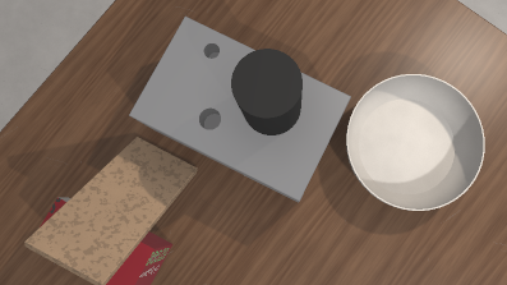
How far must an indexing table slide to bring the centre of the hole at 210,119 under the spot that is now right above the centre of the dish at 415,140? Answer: ~15.8cm
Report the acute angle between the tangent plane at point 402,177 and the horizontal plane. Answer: ~0°
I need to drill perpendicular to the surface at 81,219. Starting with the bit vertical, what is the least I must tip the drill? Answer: ~40°
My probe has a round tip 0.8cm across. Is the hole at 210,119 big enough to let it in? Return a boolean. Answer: true
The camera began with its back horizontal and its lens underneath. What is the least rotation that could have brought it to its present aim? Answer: ~10°
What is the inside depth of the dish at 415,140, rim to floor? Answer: ~2.9cm
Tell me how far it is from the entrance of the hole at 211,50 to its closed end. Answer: ~1.9cm
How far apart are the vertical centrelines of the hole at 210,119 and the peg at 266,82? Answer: ~4.6cm
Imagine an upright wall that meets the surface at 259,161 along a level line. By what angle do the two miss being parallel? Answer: ~90°
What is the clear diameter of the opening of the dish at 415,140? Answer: ~10.7cm
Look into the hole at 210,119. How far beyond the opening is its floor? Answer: ~2.0cm
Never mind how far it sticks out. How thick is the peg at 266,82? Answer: ~4.3cm
